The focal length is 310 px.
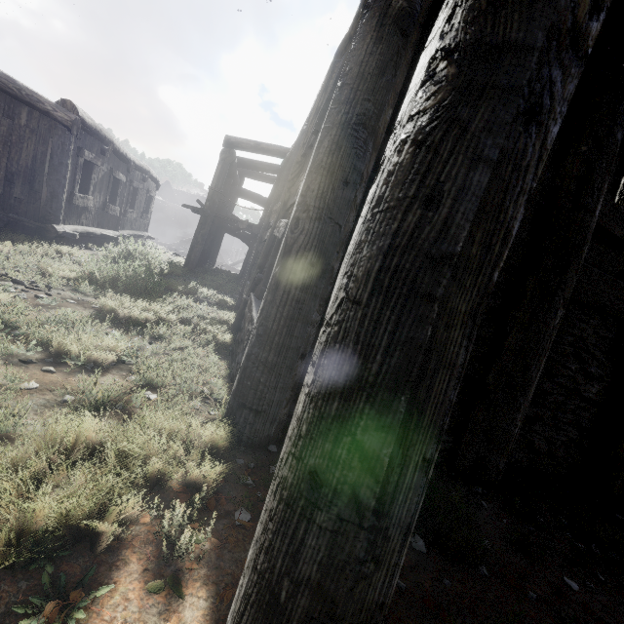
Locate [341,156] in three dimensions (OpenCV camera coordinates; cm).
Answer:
(25, -129, 259)

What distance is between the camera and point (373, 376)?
72 cm

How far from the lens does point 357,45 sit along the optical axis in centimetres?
264

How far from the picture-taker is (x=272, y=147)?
11438 millimetres

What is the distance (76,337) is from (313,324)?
8.23 feet

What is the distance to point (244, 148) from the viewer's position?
445 inches

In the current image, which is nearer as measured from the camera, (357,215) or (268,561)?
(268,561)

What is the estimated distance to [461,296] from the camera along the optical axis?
724mm

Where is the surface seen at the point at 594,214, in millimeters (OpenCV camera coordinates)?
(2891, -994, 3195)

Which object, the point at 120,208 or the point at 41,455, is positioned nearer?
the point at 41,455

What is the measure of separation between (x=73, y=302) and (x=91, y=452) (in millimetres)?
3497

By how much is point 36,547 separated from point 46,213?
8753 mm

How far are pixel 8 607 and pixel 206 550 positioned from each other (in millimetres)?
744

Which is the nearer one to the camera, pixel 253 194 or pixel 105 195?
pixel 105 195

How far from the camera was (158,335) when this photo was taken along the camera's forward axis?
433 centimetres

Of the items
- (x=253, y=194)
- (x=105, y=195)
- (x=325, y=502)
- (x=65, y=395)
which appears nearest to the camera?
(x=325, y=502)

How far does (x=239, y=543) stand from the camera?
177 centimetres

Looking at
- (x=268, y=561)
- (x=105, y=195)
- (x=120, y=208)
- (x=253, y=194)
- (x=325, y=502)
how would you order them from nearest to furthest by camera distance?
(x=325, y=502) → (x=268, y=561) → (x=105, y=195) → (x=120, y=208) → (x=253, y=194)

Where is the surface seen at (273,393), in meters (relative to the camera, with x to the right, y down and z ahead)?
(-0.33, 0.69, 2.65)

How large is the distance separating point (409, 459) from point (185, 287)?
774 cm

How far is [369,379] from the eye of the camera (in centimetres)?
72

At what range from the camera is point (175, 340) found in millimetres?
4316

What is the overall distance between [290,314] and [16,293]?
3.69 m
